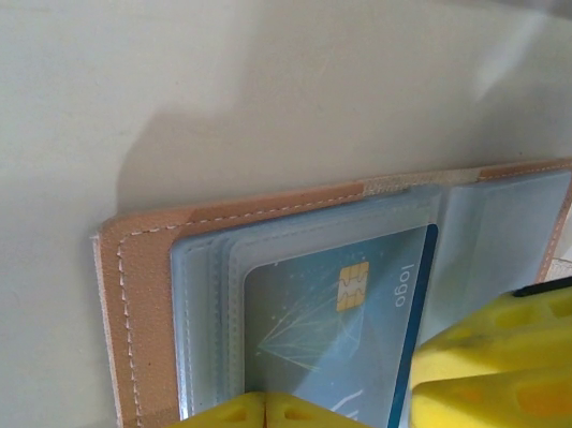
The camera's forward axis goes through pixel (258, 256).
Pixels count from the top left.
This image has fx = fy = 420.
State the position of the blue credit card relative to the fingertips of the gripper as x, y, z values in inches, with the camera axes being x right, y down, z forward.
(0.6, -0.8, 0.1)

